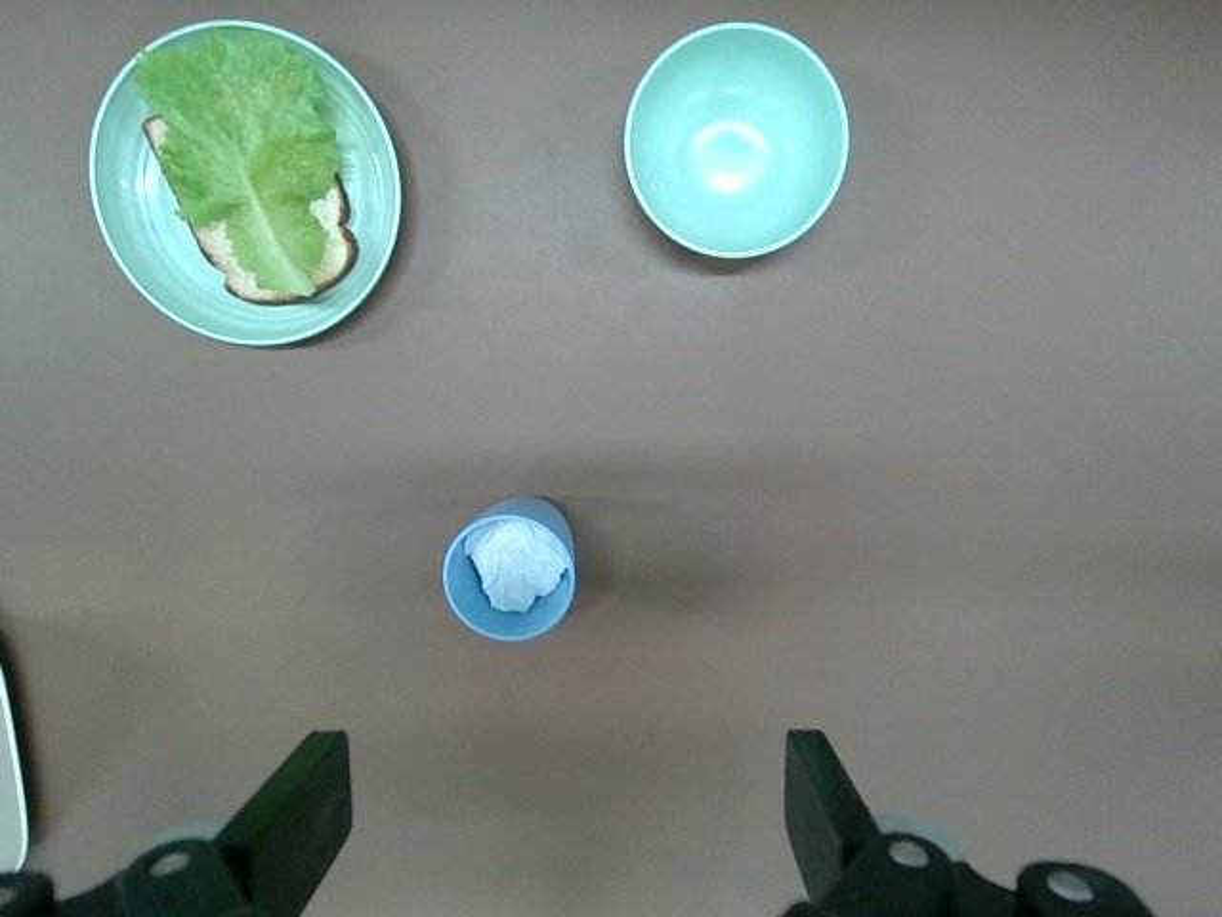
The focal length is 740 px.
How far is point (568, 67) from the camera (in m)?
0.484
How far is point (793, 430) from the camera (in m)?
0.529
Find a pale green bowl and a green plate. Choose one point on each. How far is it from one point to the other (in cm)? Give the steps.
Pale green bowl: at (737, 140), depth ≈ 48.1 cm
Green plate: at (132, 247), depth ≈ 48.6 cm
Difference across the image ≈ 40.6 cm
Depth difference = 48.6 − 48.1 = 0.5 cm
Straight-line distance = √(difference across the image² + depth difference²) = √(40.6² + 0.5²) = 40.6 cm
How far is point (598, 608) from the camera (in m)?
0.554
